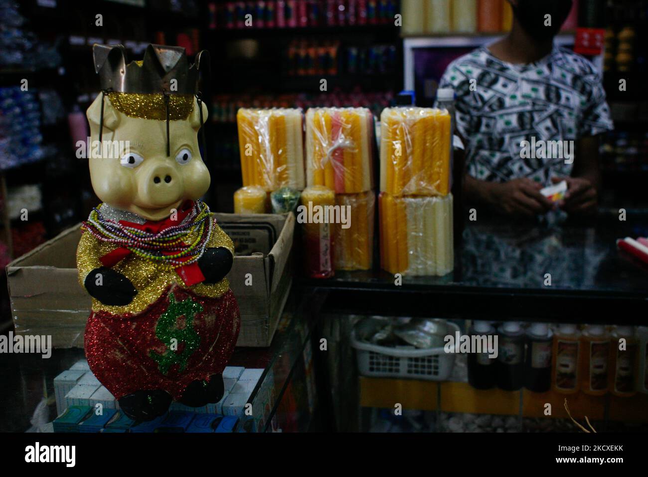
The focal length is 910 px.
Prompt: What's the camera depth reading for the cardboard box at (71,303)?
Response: 127 cm

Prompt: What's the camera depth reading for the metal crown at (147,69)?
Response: 103 cm

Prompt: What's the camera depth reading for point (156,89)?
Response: 104 cm

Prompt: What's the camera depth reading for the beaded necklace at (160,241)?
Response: 105 cm

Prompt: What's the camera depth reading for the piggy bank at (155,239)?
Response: 105 cm

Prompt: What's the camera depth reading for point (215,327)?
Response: 108 cm

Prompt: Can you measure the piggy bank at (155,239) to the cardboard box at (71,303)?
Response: 28 cm

